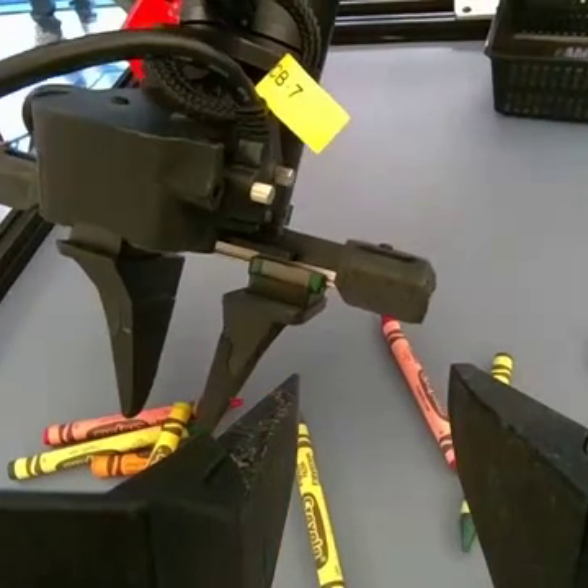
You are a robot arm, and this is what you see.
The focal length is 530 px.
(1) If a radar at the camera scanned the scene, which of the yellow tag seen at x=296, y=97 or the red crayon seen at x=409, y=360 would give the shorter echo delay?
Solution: the yellow tag
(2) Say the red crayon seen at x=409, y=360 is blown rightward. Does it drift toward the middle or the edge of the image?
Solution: the edge
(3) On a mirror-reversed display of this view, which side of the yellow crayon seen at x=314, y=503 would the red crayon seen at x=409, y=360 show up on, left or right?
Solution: left
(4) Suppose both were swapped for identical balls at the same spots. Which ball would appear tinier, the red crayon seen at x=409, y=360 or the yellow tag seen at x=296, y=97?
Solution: the red crayon
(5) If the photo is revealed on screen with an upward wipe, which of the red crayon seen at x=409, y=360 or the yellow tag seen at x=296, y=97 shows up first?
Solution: the red crayon
